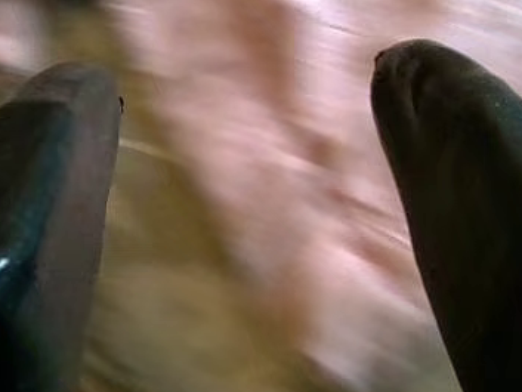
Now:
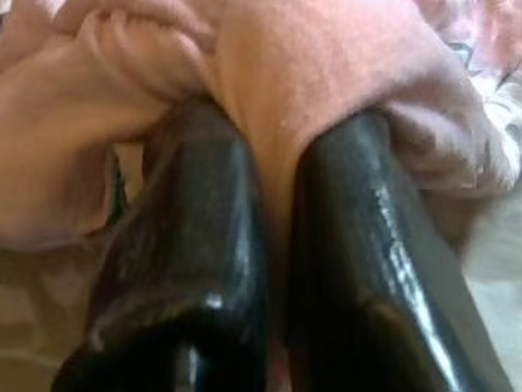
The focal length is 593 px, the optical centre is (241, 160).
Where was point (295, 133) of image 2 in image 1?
moved
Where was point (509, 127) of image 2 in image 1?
out of view
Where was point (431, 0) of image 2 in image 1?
out of view
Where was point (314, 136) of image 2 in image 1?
moved
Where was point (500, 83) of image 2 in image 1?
out of view
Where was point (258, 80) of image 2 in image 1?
moved
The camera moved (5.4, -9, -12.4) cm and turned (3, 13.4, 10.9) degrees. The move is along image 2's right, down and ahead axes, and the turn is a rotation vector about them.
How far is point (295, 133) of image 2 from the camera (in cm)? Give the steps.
Same point in image 1: it moved, so can't triangulate
Depth by eye: about 6.9 cm
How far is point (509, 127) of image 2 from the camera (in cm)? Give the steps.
Same point in image 1: out of view, so can't triangulate
Depth by eye: about 45.1 cm
